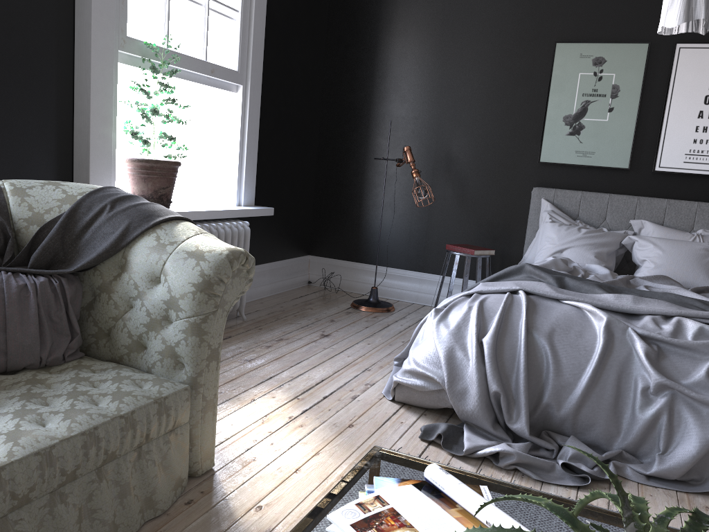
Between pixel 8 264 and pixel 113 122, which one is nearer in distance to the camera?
pixel 8 264

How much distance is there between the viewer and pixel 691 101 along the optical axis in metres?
5.15

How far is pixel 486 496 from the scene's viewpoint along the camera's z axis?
132 centimetres

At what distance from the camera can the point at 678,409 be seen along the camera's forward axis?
2.91 metres

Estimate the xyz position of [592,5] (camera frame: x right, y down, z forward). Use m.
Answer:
(2.09, -2.40, 5.40)

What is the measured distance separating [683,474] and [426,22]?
4.72m

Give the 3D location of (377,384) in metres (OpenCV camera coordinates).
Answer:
(0.14, 0.66, 3.85)

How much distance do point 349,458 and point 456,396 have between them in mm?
695

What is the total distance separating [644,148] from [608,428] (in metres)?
3.27

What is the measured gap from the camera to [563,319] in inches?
130

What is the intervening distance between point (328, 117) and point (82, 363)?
183 inches

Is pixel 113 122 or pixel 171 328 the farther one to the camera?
pixel 113 122

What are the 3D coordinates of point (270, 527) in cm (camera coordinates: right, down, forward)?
(-31, 91, 224)

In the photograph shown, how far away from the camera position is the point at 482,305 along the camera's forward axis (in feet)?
11.5

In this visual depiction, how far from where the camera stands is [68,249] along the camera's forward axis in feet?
8.45

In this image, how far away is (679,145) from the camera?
17.1 ft

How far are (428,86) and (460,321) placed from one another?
11.1 feet

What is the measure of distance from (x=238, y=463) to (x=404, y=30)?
4.83m

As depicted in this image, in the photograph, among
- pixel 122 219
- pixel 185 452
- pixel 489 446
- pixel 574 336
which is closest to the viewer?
pixel 185 452

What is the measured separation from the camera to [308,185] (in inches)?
259

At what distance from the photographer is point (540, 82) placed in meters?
5.65

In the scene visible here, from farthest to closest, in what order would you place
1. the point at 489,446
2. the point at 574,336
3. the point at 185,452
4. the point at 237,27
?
the point at 237,27 → the point at 574,336 → the point at 489,446 → the point at 185,452

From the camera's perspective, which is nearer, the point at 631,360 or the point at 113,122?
the point at 631,360
